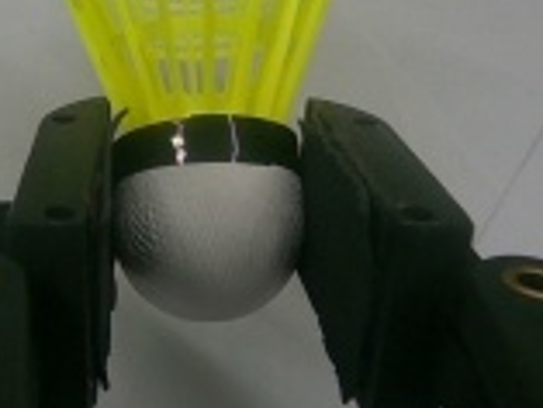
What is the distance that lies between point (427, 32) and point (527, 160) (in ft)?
0.127

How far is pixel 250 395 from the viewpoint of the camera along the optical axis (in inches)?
5.10

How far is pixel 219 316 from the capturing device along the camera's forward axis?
87 millimetres

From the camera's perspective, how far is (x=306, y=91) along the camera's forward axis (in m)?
0.167

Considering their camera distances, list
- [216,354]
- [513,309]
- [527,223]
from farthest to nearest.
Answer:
[527,223] > [216,354] > [513,309]

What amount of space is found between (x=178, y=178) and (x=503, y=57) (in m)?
0.122

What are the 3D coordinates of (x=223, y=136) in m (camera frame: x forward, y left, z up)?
(0.081, 0.005, 0.007)

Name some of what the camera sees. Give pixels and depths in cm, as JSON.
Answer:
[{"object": "yellow shuttlecock", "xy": [202, 60], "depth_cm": 8.5}]

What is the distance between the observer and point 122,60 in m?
0.086

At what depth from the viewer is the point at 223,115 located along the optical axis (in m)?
0.082

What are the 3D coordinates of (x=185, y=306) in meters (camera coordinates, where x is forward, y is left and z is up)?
(0.085, 0.010, -0.011)

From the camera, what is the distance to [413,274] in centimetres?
7.4

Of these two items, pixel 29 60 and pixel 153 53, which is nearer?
pixel 153 53

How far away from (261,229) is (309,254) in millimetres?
10

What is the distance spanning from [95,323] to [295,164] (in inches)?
1.16

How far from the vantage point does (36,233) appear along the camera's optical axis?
67 millimetres

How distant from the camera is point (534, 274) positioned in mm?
75

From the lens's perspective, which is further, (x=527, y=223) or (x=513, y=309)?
(x=527, y=223)
